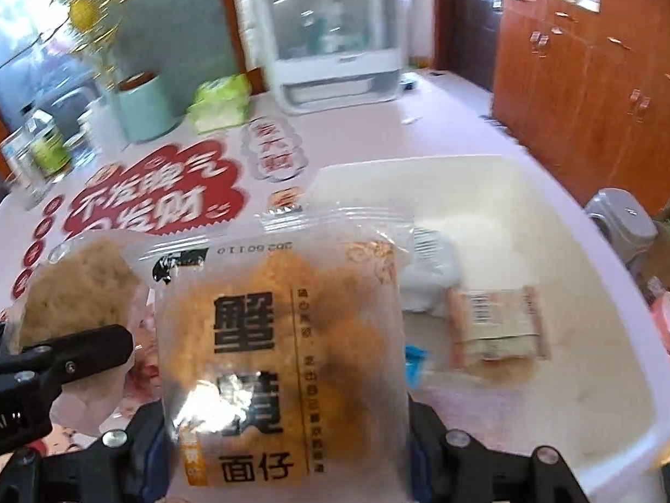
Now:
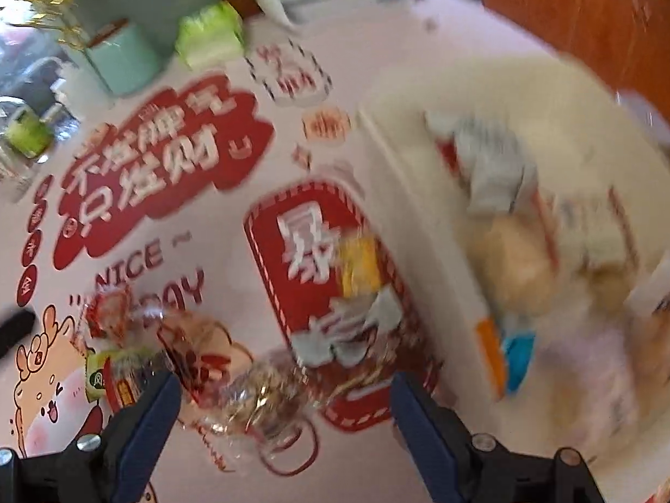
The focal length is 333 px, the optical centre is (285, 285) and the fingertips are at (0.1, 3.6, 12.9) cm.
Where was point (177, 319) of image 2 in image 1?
[137, 335]
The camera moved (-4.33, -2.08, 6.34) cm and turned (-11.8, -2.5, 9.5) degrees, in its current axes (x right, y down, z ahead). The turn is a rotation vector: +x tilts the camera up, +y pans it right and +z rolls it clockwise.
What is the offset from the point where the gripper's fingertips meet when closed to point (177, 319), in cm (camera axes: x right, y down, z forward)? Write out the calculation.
Same point in image 1: (137, 335)
Lens distortion: too large to triangulate
Depth by eye ≈ 24.4 cm
Right of the camera ≈ -8.3 cm
Down from the camera ≈ 2.6 cm
From the fingertips = (right, down, depth) − fingertips = (-8.3, 2.6, 24.4) − (0.1, 3.6, 12.9) = (-8.4, -1.0, 11.5) cm
Between the fingers? no
